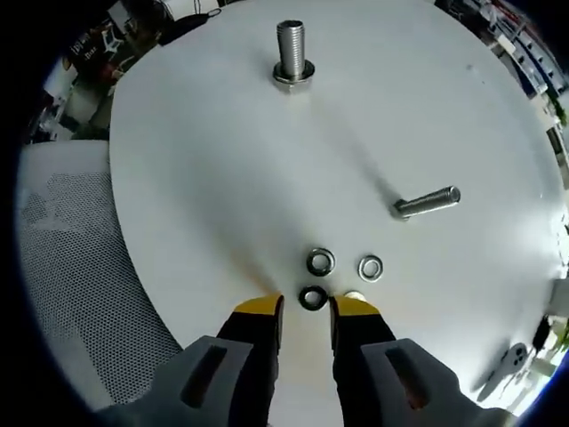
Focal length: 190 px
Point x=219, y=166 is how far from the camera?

13.0 centimetres

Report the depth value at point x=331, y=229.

12.3 centimetres

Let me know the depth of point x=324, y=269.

12.0 centimetres

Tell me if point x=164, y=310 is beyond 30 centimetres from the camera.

no

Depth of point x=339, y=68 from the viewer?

14.0 centimetres

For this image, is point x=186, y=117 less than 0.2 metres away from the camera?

yes

